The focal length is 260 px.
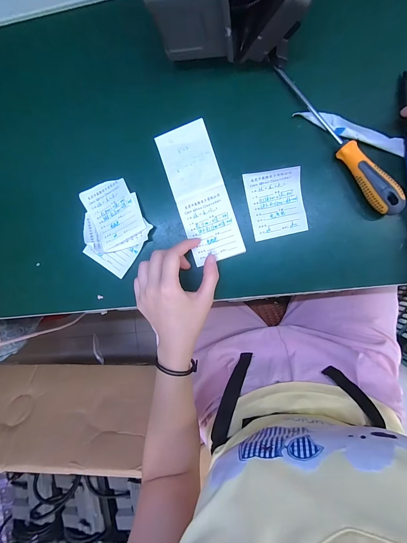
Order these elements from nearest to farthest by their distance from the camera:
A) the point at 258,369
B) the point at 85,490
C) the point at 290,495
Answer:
the point at 290,495 < the point at 258,369 < the point at 85,490

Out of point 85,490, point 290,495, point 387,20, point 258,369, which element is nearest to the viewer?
point 290,495

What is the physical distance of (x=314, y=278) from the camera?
327mm

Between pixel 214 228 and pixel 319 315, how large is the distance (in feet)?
0.94

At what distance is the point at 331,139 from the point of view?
307 mm

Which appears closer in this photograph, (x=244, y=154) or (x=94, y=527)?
(x=244, y=154)

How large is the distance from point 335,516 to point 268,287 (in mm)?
214

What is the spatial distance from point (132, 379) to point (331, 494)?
51.8cm

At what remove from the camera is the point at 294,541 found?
0.17 meters

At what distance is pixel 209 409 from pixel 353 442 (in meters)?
0.27

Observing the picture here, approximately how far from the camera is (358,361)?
1.307 feet

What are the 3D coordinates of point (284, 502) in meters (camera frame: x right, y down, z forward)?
(0.059, 0.169, 0.192)

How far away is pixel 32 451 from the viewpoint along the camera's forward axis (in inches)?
22.65

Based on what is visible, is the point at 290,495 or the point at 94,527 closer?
the point at 290,495

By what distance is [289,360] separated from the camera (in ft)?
1.41

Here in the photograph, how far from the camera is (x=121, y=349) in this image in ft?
3.73

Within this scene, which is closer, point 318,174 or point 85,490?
point 318,174

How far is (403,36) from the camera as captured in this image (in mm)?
297

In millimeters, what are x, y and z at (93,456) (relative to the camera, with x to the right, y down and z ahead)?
(-230, 387, 547)

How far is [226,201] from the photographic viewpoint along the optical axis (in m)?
0.32

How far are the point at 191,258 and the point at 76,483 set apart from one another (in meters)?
0.62

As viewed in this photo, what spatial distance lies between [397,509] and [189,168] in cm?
35.8

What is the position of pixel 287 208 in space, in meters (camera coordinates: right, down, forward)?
(0.103, -0.078, 0.322)
